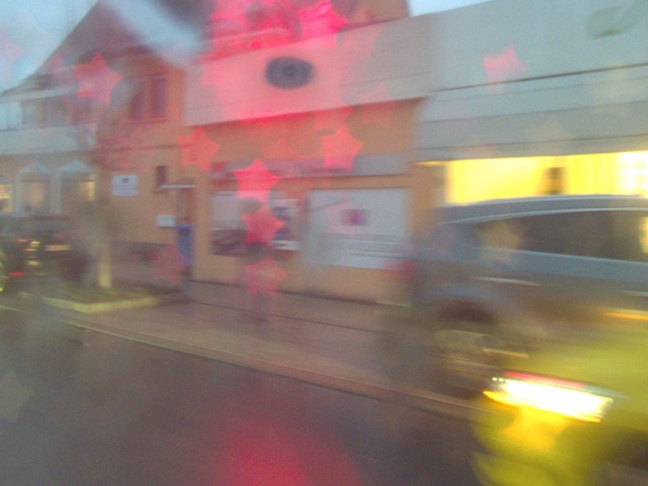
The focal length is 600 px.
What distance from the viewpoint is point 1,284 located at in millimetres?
11888

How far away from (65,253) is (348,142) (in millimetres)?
6242

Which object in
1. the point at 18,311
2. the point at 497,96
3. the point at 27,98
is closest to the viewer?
the point at 497,96

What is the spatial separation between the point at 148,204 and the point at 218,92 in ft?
25.7

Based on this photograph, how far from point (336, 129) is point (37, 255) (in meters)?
6.50

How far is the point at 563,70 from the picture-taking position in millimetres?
8974

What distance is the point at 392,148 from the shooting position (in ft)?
36.0

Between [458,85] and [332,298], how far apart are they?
4575 mm

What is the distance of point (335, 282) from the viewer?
467 inches

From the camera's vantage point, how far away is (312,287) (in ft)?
40.1

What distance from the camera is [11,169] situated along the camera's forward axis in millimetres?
23950

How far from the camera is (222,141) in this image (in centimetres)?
1383

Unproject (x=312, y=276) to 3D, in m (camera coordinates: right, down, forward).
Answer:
(-0.24, 0.66, 12.17)

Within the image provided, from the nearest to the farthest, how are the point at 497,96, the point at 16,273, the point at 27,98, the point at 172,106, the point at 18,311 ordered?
the point at 497,96
the point at 18,311
the point at 16,273
the point at 172,106
the point at 27,98

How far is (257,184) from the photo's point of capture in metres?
13.1

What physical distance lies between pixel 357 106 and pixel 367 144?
71cm

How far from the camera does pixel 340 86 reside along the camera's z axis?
1138cm

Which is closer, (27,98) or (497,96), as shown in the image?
(497,96)

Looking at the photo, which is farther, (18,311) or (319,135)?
(319,135)

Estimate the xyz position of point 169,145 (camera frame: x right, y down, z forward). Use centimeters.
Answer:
(-517, -315, 1971)

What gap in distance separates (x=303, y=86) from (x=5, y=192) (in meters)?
21.3

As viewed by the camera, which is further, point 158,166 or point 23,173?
point 23,173

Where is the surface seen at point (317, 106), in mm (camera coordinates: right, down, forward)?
(-126, -2626, 11752)
